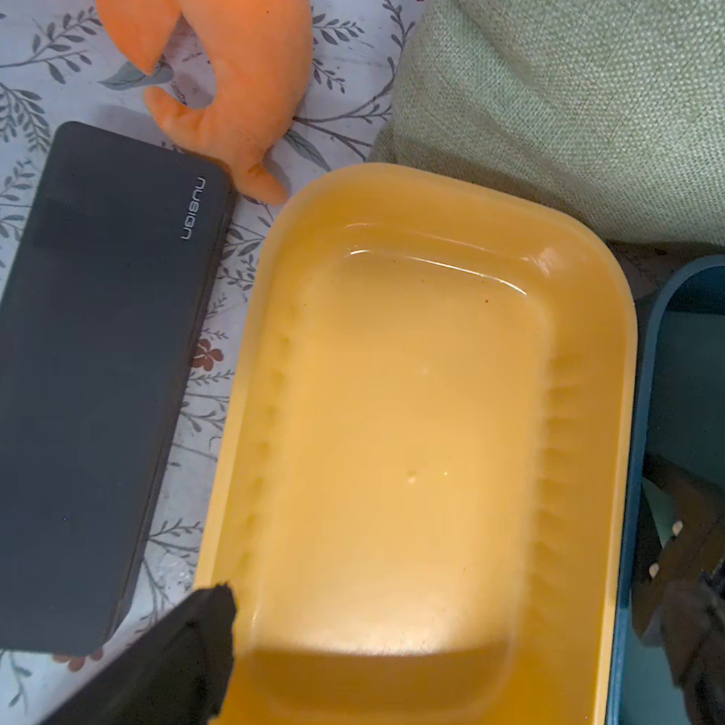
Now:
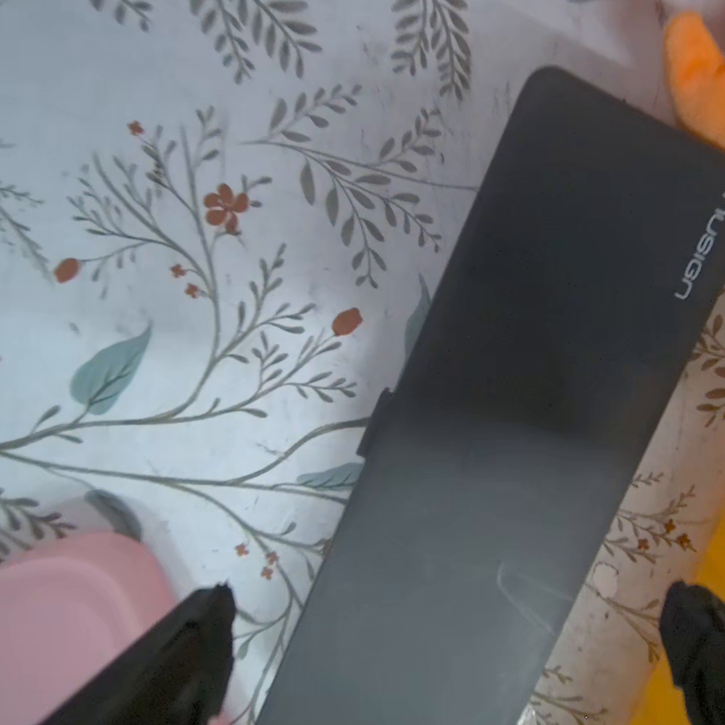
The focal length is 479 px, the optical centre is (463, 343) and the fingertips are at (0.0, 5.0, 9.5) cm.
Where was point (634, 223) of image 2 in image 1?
[145, 200]
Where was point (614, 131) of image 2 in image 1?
[121, 151]
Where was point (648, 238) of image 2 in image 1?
[156, 207]
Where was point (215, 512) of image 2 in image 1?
out of view
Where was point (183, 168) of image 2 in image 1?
out of view
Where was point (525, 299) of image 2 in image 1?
[80, 255]
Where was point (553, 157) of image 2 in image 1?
[84, 170]
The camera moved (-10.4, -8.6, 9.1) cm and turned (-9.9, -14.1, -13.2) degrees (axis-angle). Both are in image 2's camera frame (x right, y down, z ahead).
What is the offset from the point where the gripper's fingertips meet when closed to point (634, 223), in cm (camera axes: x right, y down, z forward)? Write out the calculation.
Match in image 1: (145, 200)
Lens distortion: small
Corrected for the turn = (145, 200) rotated by (9.9, 14.1, 13.2) degrees = (323, 72)
Shift in x = 323 - 634 = -311 px
Pixels from centre = 323 - 463 = -140 px
Depth = (focal length * move right - pixels from centre * move ahead) / shift = (479 * (-10.4) - (-140) * 9.1) / (-311) = (-4981.6 - (-1274)) / (-311) = -3707.6 / (-311) = 11.9 cm
Right of the camera: about 4.3 cm
Down from the camera: about -2.8 cm
From the fingertips = (right, down, depth) - fingertips = (4.3, -2.8, 11.9) - (0.0, 5.0, 9.5) = (4.3, -7.8, 2.4) cm
Between the fingers? no
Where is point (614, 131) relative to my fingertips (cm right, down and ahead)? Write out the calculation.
Match in image 1: (121, 151)
Lens distortion: small
Corrected for the turn = (121, 151) rotated by (9.9, 14.1, 13.2) degrees = (309, 18)
Shift in x = 309 - 614 = -305 px
Pixels from centre = 309 - 463 = -154 px
Depth = (focal length * move right - pixels from centre * move ahead) / shift = (479 * (-10.4) - (-154) * 9.1) / (-305) = (-4981.6 - (-1401.4)) / (-305) = -3580.2 / (-305) = 11.7 cm
Right of the camera: about 3.7 cm
Down from the camera: about -4.9 cm
From the fingertips = (right, down, depth) - fingertips = (3.7, -4.9, 11.7) - (0.0, 5.0, 9.5) = (3.7, -9.9, 2.2) cm
Between the fingers? no
